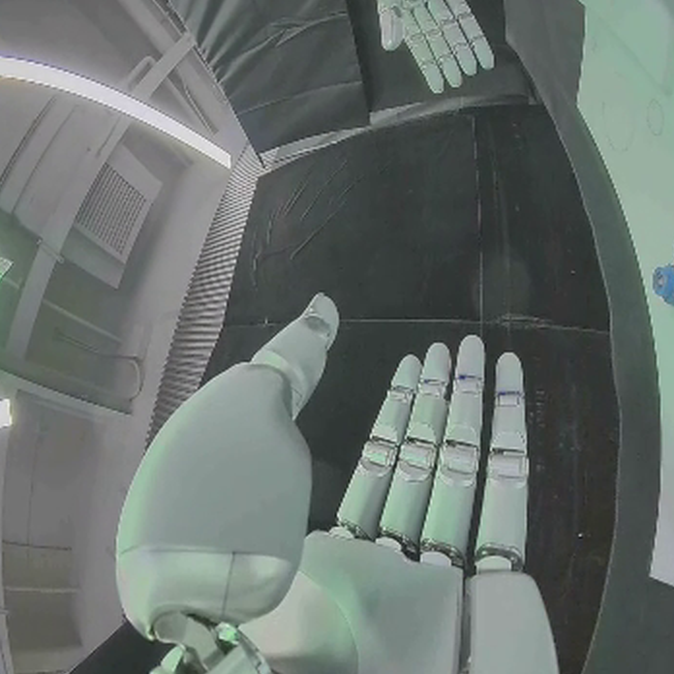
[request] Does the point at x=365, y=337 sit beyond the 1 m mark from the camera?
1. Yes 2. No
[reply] 2
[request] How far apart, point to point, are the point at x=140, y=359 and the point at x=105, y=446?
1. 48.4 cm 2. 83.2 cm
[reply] 1
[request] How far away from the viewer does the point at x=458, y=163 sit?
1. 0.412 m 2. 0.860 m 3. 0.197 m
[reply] 2
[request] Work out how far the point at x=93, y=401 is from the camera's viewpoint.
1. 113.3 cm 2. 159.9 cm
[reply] 1
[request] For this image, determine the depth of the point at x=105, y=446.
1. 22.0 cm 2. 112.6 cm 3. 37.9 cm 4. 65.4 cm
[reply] 2
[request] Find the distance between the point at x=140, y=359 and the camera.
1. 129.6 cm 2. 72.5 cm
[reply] 1
